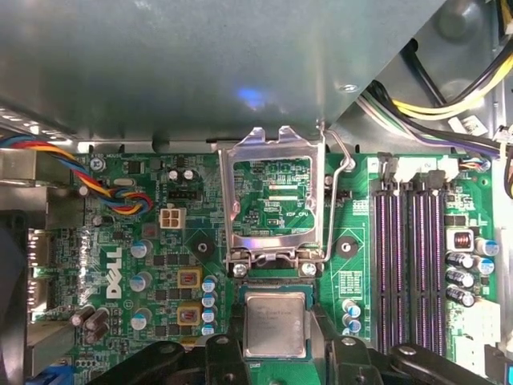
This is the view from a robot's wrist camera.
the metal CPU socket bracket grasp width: 5 centimetres
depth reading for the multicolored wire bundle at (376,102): 15 centimetres
